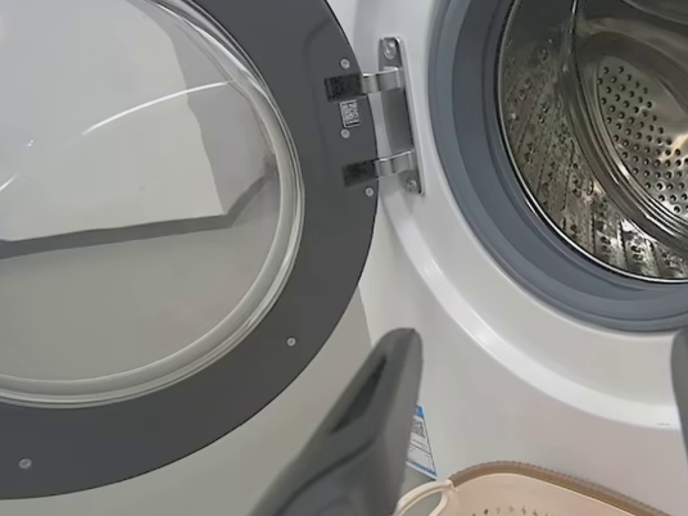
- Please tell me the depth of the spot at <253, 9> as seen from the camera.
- approximately 52.1 cm
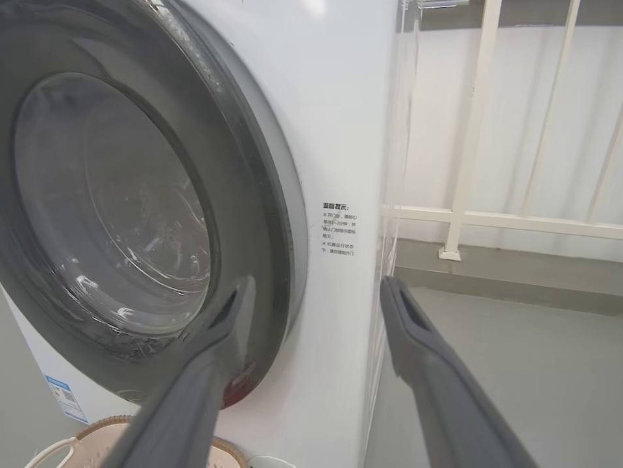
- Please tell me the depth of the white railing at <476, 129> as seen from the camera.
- approximately 105.6 cm
